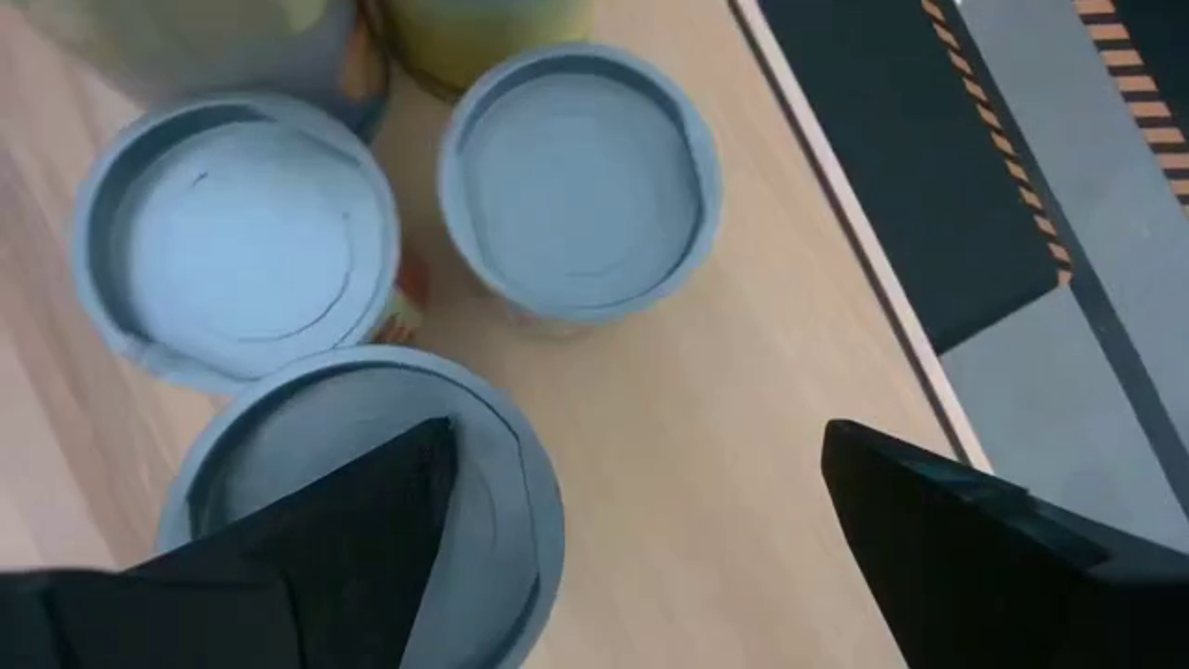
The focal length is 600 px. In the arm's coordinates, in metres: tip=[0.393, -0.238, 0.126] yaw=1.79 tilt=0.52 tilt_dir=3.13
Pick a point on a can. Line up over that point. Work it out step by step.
Can: at (236, 249)
Going straight down, the gripper lands at: (587, 434)
Gap right in the picture ≈ -0.083 m
Gap up in the picture ≈ 0.039 m
Picture right, in the arm's axes = (cos(yaw), sin(yaw)) = (cos(1.79), sin(1.79)) = (-0.217, 0.976)
Picture up, in the arm's axes = (-sin(yaw), cos(yaw)) = (-0.976, -0.217)
Move = gap right × picture right + gap up × picture up = -0.083 × (-0.217, 0.976) + 0.039 × (-0.976, -0.217) = (-0.020, -0.089) m
Target = tip + move = (0.393, -0.238) + (-0.020, -0.089) = (0.373, -0.327) m
Length of the move = √((-0.020)² + (-0.089)²) = 0.091 m
Lined up already (within 0.02 m)? 0.091 ≥ 0.02, so no
